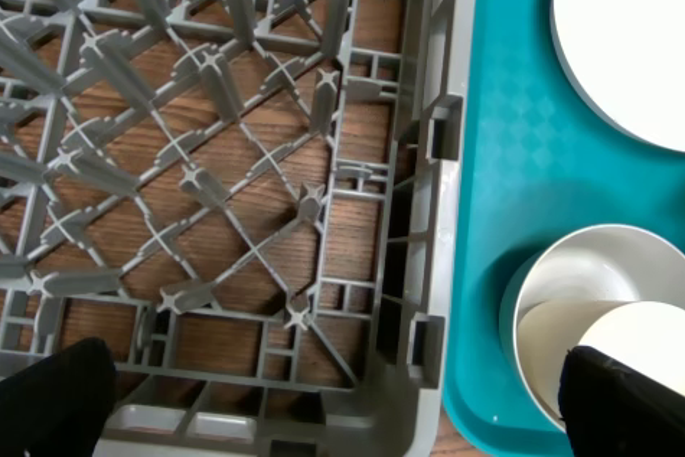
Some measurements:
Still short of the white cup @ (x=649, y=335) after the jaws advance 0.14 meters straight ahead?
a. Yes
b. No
b.
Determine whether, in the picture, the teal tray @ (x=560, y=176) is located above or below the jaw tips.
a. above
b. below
a.
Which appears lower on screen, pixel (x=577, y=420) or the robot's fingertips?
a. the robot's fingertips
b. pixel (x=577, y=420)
b.
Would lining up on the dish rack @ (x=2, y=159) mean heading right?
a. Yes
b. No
b.
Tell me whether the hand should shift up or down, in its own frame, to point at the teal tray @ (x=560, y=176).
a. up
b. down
b.
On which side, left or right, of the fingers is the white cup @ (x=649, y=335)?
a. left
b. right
b.
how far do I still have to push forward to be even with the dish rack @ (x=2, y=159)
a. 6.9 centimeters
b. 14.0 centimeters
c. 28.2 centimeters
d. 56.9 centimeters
b.
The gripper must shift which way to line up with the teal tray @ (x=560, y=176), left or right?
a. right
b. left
a.
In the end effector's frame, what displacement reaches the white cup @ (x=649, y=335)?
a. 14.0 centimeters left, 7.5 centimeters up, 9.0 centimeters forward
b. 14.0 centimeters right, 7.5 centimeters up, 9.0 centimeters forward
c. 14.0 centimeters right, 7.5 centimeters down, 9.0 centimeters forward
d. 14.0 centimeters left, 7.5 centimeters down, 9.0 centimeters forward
c.
